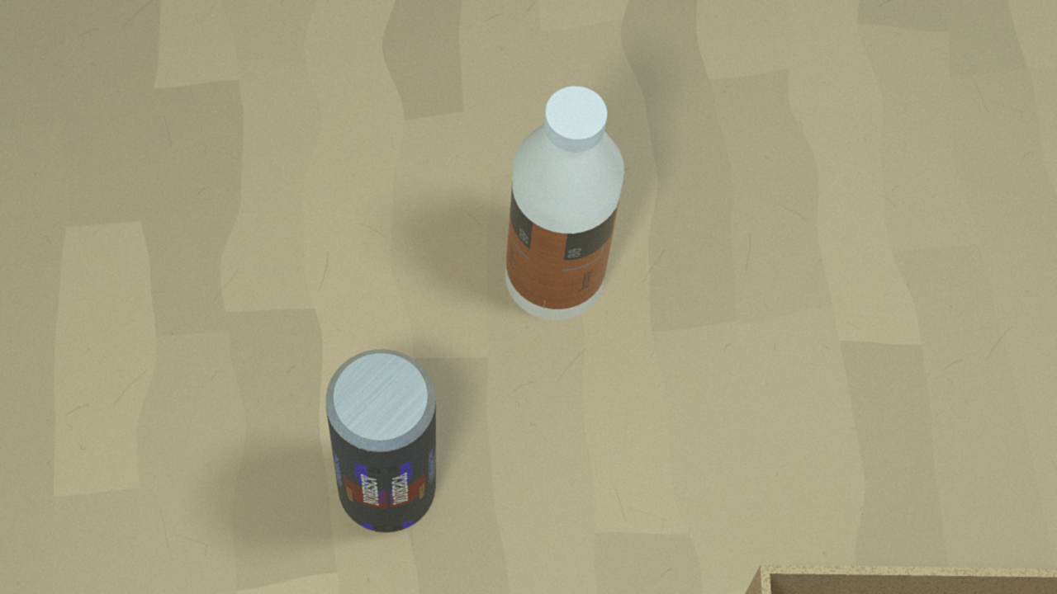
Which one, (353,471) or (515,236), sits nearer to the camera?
(353,471)

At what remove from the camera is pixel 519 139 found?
1110 millimetres

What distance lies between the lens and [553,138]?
0.91m

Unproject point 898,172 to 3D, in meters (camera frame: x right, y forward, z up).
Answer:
(0.221, 1.111, 0.074)

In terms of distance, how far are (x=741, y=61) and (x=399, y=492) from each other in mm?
371

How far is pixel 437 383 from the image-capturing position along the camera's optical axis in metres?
1.04

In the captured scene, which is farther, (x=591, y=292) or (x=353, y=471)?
(x=591, y=292)

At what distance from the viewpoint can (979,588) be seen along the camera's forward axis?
0.95 m

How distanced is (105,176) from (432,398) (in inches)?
11.92

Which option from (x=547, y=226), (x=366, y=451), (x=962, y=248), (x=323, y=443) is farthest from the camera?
(x=962, y=248)

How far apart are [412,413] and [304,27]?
1.122 ft

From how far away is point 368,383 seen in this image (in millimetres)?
894

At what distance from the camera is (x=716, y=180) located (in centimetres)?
110.4

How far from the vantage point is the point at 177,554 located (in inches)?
39.02

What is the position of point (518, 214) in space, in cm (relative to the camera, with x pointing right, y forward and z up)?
(-0.5, 97.4, 4.4)

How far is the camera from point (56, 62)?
111.8cm

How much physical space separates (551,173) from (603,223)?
0.169ft
